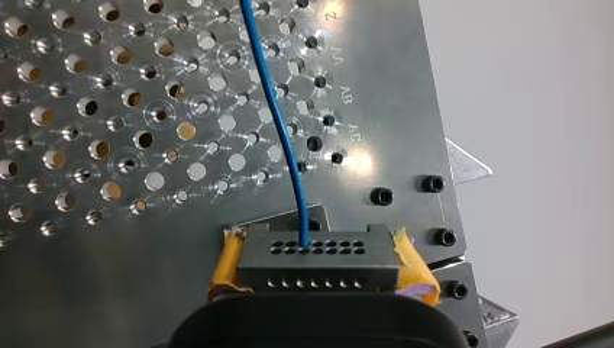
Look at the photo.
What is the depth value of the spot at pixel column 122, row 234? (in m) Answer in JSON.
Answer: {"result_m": 0.207}
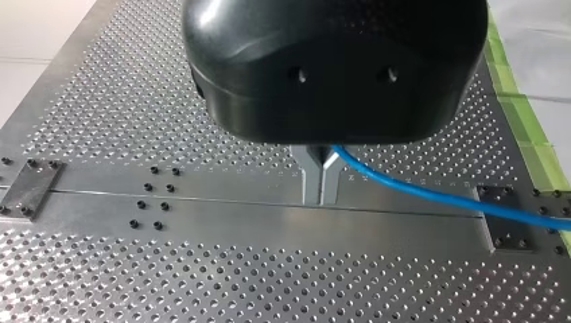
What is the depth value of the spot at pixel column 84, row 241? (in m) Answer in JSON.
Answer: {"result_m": 0.501}
